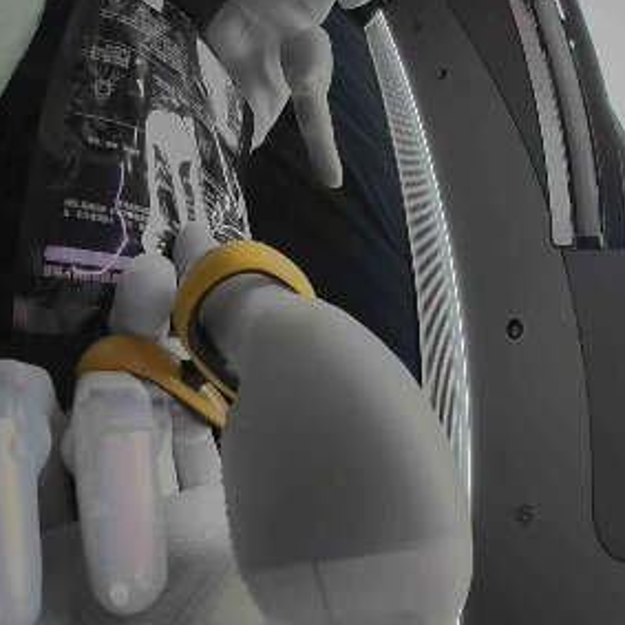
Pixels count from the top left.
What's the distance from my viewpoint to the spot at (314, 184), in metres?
approx. 1.121 metres
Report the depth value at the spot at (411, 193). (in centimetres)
approx. 174.7 centimetres
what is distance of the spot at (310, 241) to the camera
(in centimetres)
approx. 103.4 centimetres
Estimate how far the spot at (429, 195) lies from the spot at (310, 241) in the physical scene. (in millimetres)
approx. 1001 millimetres
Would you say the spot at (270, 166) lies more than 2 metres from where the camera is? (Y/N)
N
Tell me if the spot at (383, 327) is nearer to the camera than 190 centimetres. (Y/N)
Y
